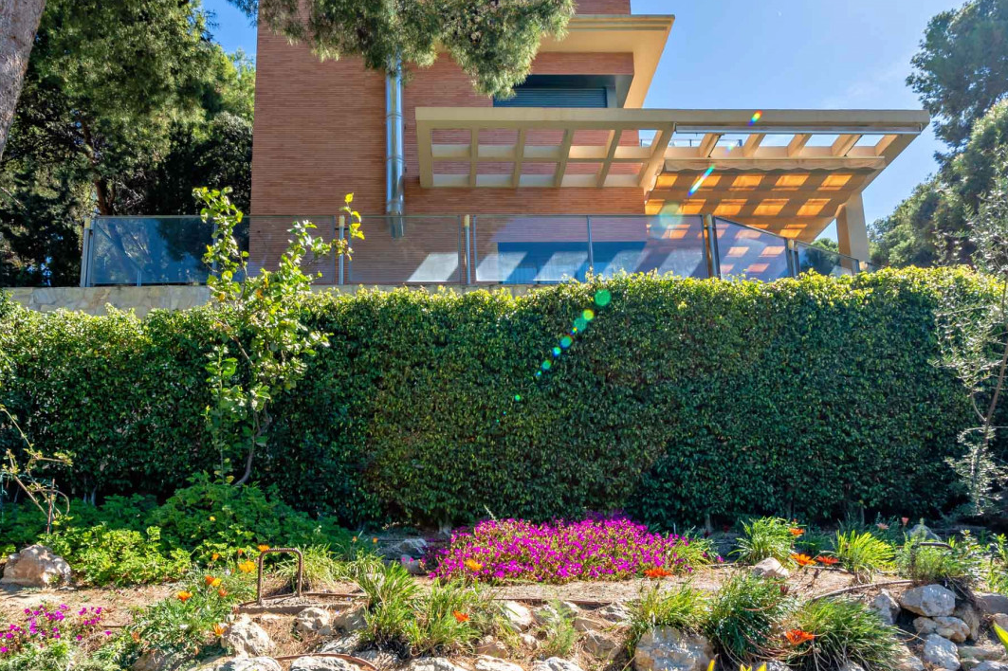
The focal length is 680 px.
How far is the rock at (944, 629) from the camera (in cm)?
412.9
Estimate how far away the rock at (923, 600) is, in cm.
427.0
